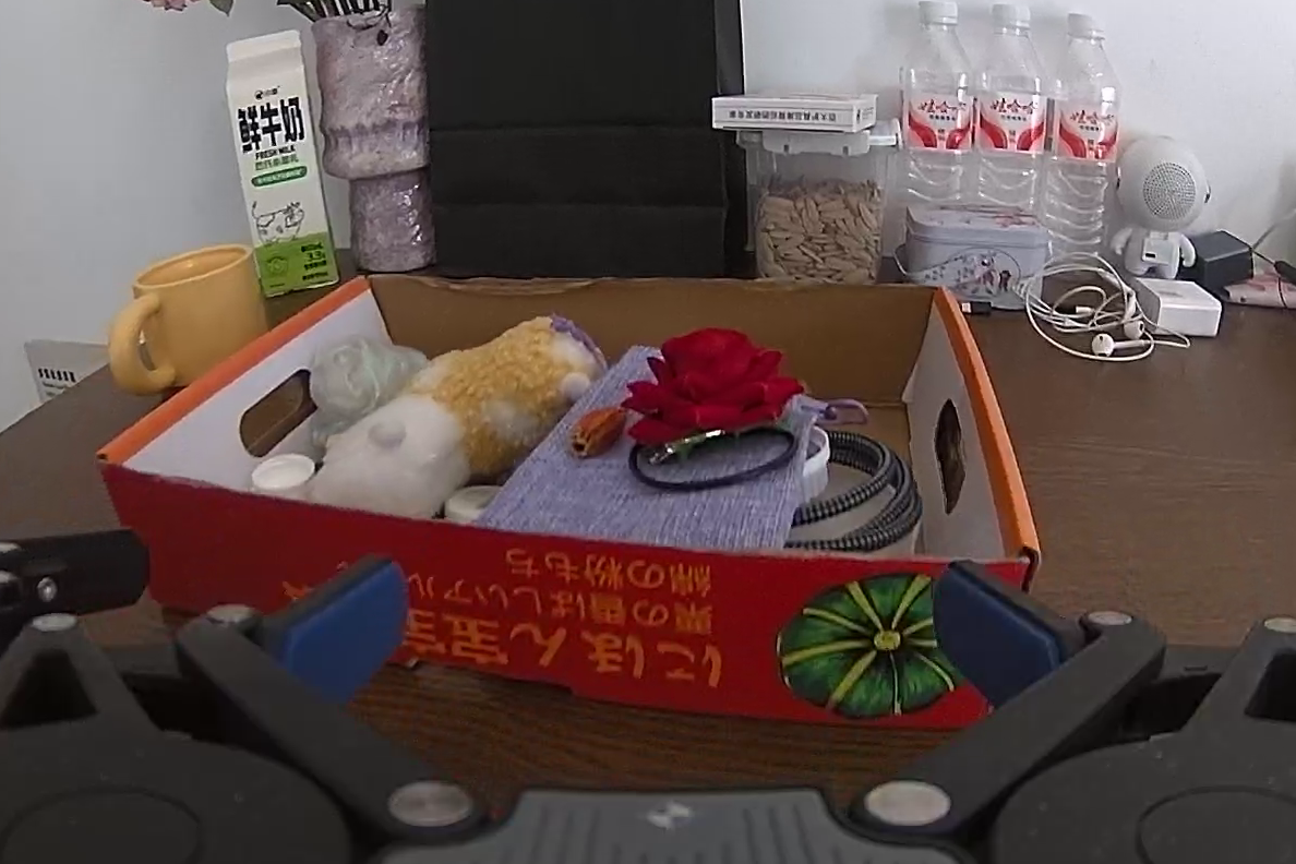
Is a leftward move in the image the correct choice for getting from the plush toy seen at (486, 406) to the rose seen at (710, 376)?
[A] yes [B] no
[B]
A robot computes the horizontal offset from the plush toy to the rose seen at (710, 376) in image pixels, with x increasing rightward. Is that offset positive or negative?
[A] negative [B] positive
[B]
